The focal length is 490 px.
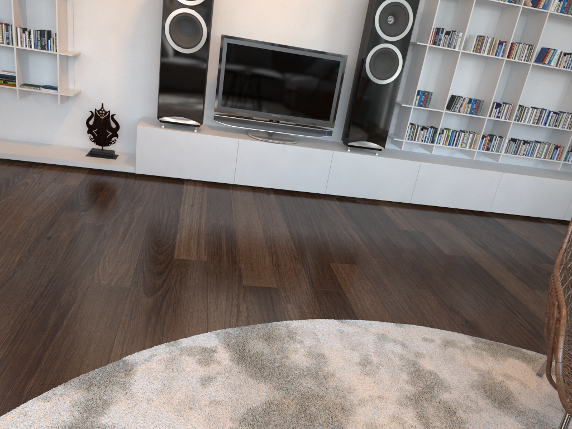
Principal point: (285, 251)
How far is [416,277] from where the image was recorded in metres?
2.45

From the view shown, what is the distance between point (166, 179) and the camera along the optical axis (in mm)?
3266

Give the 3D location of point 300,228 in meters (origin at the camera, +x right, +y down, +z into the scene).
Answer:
(0.08, -0.13, 2.82)

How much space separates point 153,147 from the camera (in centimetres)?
316

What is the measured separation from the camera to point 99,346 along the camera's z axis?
5.14ft

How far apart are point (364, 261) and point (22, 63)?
2421 mm

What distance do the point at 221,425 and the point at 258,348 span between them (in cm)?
38

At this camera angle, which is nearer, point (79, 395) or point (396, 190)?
point (79, 395)

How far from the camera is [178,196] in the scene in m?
2.99

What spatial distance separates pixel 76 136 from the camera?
11.1ft

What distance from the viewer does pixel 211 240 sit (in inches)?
97.1

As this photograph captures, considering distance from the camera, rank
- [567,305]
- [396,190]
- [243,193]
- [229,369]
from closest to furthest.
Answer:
[229,369] → [567,305] → [243,193] → [396,190]

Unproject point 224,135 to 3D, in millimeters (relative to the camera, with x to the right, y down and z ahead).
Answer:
(-402, -763, 3244)

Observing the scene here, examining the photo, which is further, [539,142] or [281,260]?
[539,142]

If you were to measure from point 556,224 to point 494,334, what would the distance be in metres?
2.16

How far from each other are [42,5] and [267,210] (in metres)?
1.88

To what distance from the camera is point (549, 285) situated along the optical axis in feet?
5.25

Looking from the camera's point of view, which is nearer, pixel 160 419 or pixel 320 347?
pixel 160 419

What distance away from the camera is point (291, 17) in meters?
3.28

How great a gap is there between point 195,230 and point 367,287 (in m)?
0.93

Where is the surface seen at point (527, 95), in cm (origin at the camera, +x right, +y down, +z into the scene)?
(183, -118, 374)

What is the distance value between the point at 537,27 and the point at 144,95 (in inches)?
107

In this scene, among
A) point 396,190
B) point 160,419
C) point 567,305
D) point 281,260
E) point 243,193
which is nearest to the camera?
point 160,419
